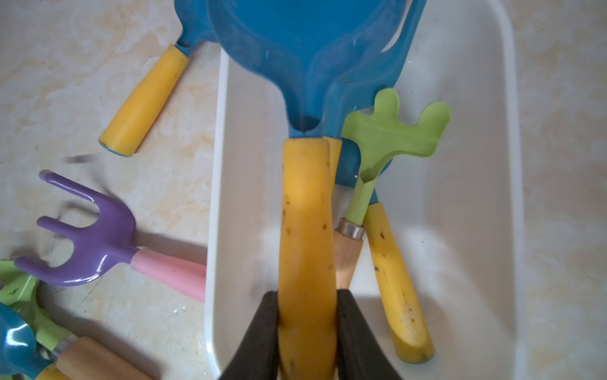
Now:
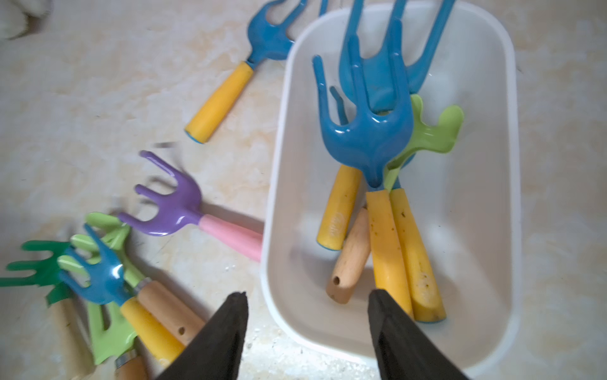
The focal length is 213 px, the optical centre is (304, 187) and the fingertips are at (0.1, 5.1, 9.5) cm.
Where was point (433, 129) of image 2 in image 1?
[413, 129]
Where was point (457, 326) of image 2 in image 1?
[448, 361]
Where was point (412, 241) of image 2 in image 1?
[394, 268]
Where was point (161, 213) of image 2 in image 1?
[78, 253]
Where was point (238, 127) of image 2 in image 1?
[176, 131]
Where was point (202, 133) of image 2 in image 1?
[124, 144]
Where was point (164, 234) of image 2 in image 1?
[83, 281]
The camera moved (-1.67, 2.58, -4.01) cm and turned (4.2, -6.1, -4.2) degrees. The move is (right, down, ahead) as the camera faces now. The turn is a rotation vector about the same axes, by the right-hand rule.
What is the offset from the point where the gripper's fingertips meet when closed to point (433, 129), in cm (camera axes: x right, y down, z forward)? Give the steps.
Match in image 1: (413, 129)
Lens distortion: small
Without the rotation = (413, 129) rotated by (-4.2, 6.1, 4.2) degrees = (445, 152)
Parallax in y = 152 - 129 = 23 px
Pixels from centre = 152 - 187 = -35 px
Depth = (focal length × move down - pixels from centre × move ahead) / parallax = (213 × 2.58 - (-35) × (-4.01)) / 23 = (549.54 - 140.35) / 23 = 409.19 / 23 = 17.8 cm
Right of the camera ≈ 10.8 cm
Down from the camera ≈ -4.5 cm
From the fingertips = (right, down, depth) - fingertips = (10.8, -4.5, 17.8) - (0.1, 5.1, 9.5) = (10.7, -9.6, 8.3) cm
If I closed now, would that point be between the fingertips? no
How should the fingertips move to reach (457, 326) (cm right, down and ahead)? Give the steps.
Match in image 1: (448, 361)
Lens distortion: small
Without the rotation = (448, 361) rotated by (-4.2, 6.1, 4.2) degrees = (480, 418)
Parallax in y = 418 - 326 = 92 px
Pixels from centre = 418 - 187 = 231 px
Depth = (focal length × move down - pixels from centre × move ahead) / parallax = (213 × 2.58 - 231 × (-4.01)) / 92 = (549.54 - (-926.31)) / 92 = 1475.85 / 92 = 16.0 cm
Right of the camera ≈ 11.5 cm
Down from the camera ≈ 9.7 cm
From the fingertips = (right, down, depth) - fingertips = (11.5, 9.7, 16.0) - (0.1, 5.1, 9.5) = (11.4, 4.6, 6.5) cm
If I closed now, would that point be between the fingertips? no
